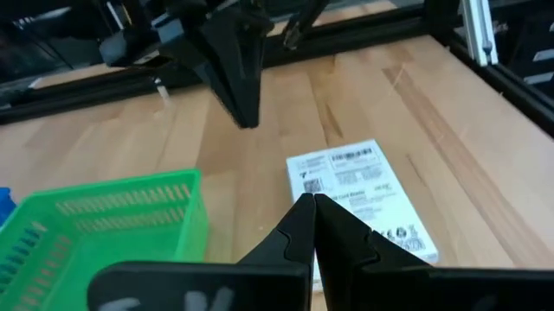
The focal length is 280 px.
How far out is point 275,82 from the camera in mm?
396

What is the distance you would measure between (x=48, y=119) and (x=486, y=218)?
593 mm

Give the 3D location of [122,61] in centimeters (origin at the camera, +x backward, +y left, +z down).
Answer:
(-21.4, 12.1, -7.5)

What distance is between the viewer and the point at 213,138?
0.331 meters

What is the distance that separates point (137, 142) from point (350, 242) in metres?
0.353

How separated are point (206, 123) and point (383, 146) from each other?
21.5 centimetres

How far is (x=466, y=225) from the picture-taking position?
20.0 cm

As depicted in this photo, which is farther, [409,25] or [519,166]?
[409,25]

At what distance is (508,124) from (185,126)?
350 mm

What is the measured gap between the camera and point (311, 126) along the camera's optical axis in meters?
0.311

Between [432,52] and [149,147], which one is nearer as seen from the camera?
[149,147]

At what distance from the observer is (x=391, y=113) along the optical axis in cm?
30.1

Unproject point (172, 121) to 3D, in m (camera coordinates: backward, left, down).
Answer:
(-0.376, 0.144, -0.050)

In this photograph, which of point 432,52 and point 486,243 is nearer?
point 486,243

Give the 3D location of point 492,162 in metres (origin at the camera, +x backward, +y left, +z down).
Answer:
(-0.233, -0.178, 0.003)

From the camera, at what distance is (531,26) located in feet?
1.270

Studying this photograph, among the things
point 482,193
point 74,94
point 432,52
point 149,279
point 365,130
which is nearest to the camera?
point 149,279

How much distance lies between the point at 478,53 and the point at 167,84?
41.6 cm

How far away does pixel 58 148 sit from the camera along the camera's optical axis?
38.2 cm

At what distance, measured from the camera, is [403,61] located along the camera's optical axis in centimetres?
37.0

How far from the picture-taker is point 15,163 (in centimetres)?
37.5

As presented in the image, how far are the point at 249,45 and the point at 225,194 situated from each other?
135mm

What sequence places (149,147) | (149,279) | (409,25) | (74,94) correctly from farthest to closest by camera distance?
(74,94) > (409,25) > (149,147) > (149,279)
